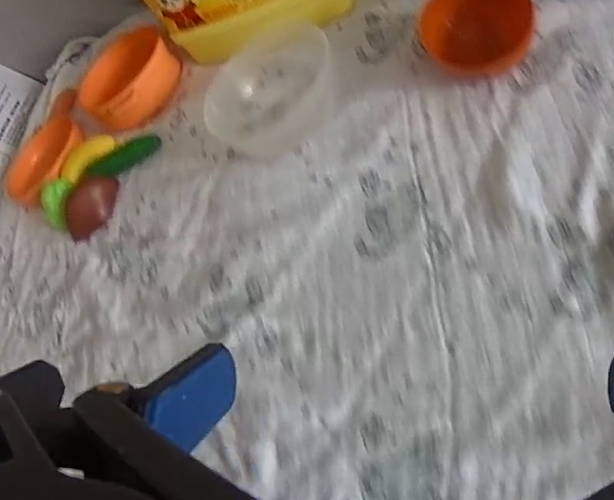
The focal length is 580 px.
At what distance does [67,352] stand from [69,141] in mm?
187

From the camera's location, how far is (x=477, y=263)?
266mm

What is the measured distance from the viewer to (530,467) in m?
0.212

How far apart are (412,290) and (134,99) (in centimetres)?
28.1

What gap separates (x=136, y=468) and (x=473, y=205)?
0.241 meters

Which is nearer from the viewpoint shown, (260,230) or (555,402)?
(555,402)

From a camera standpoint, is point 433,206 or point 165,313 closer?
point 433,206

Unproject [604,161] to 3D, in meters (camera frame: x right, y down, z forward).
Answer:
(0.144, -0.043, 0.254)

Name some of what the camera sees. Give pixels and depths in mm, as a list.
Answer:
- cloth (555, 260): 247 mm
- orange bowl (477, 23): 310 mm

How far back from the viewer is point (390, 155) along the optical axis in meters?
0.318

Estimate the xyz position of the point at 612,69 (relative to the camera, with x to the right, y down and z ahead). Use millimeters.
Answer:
(163, -98, 272)

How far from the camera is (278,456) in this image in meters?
0.271

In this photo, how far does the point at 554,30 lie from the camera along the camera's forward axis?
0.982 feet

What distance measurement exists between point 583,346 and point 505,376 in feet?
0.117

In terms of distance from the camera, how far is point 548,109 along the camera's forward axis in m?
0.283

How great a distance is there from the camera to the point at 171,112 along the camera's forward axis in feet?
1.439

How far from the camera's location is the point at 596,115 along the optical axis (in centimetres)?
26.7

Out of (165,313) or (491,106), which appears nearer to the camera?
(491,106)
